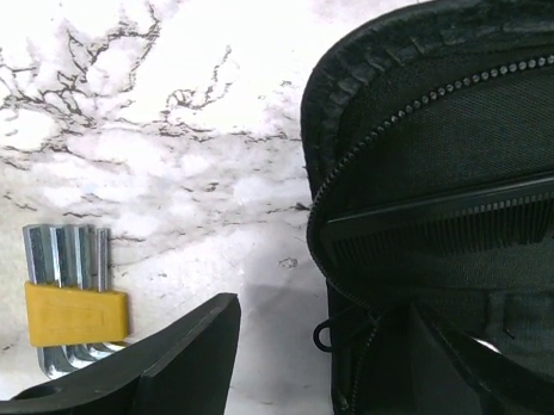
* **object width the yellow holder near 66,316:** 0.8 inches.
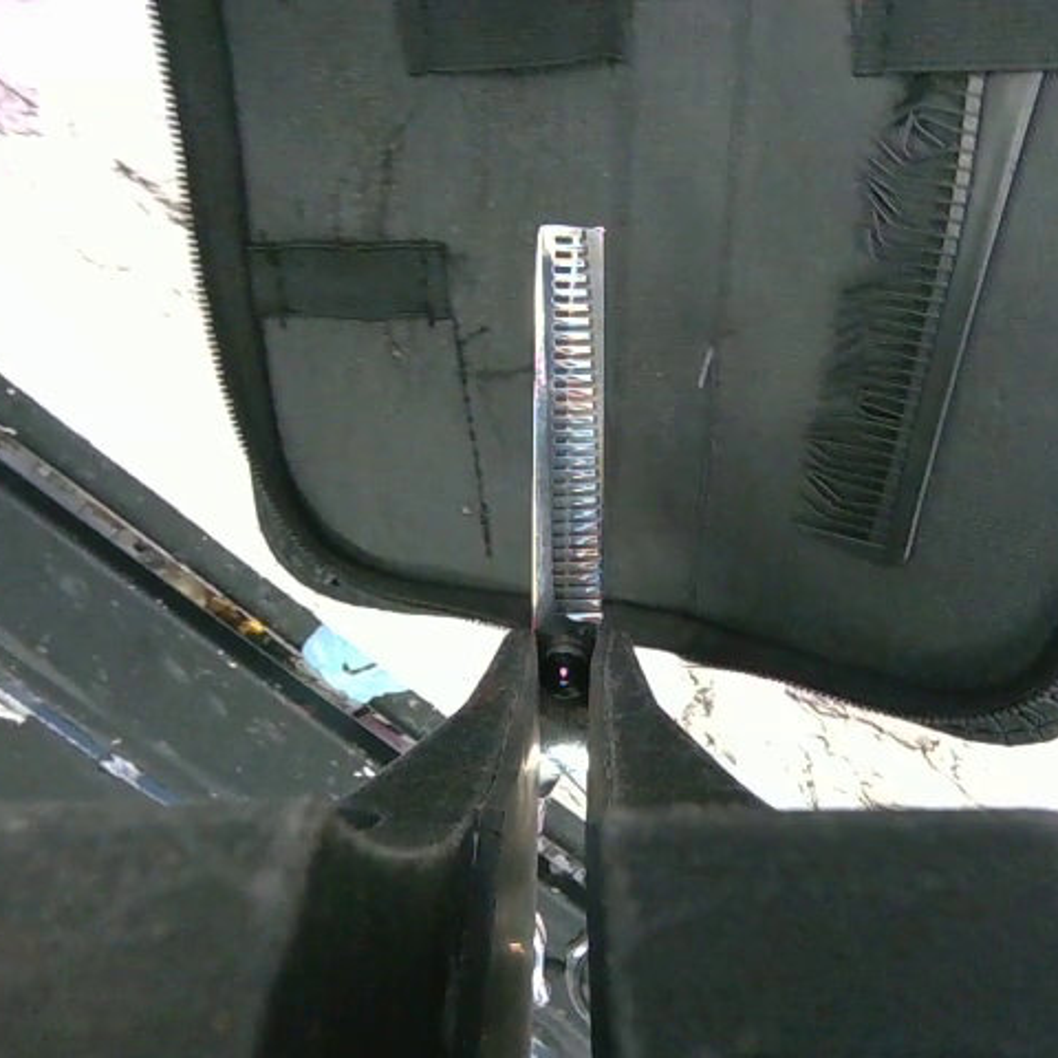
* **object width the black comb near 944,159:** 0.9 inches.
